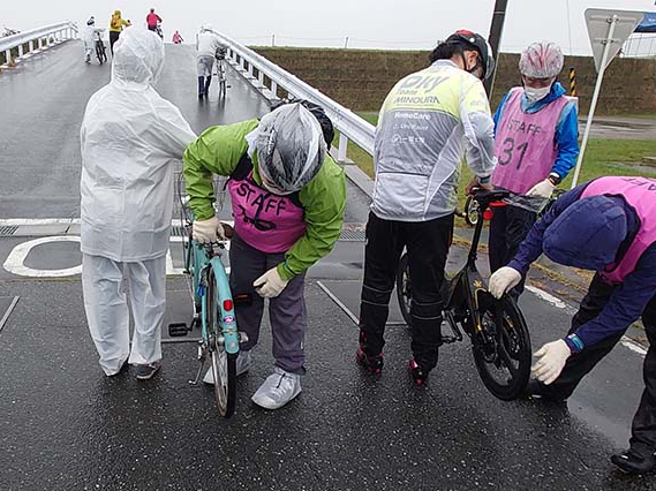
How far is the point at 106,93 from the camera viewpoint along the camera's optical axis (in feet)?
11.6

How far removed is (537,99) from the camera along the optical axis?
4.96 metres

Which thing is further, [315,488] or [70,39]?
[70,39]

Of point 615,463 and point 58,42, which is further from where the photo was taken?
point 58,42

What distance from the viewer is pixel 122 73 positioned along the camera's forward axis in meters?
3.48

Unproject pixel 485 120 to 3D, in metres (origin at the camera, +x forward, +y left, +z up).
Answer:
(3.84, -0.82, 0.66)

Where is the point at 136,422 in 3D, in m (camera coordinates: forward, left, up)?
(3.40, 1.06, -0.98)

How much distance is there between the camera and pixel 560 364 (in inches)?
127

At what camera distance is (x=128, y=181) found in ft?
11.4

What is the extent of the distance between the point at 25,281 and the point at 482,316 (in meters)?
3.72

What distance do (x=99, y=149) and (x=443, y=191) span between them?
1.95 m

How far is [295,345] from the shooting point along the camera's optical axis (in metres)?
3.79

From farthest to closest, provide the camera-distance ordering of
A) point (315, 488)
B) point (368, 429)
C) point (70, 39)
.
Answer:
1. point (70, 39)
2. point (368, 429)
3. point (315, 488)

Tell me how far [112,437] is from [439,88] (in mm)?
2641

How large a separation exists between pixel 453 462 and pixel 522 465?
355mm

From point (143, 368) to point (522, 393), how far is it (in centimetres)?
226

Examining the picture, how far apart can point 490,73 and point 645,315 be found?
1875mm

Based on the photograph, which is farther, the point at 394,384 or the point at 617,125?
the point at 617,125

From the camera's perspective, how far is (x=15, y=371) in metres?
3.79

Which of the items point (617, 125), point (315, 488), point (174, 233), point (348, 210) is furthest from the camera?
point (617, 125)

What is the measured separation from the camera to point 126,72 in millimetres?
3462

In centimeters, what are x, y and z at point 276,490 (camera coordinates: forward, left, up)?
(299, 25, -117)

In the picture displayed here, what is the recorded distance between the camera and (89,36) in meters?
23.5
